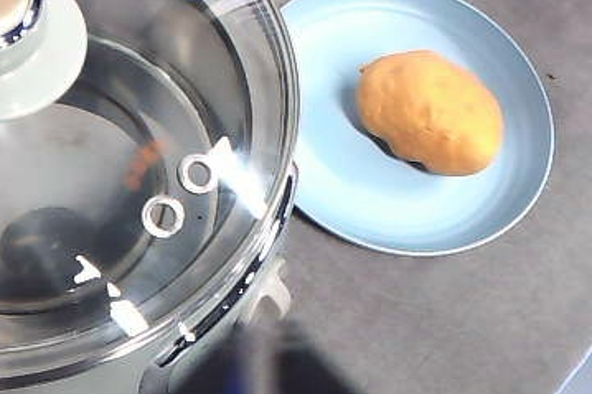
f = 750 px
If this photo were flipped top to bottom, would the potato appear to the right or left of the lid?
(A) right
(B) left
(A) right

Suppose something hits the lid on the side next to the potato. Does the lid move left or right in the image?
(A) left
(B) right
(A) left

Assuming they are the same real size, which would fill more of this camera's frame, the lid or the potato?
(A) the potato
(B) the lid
(B) the lid

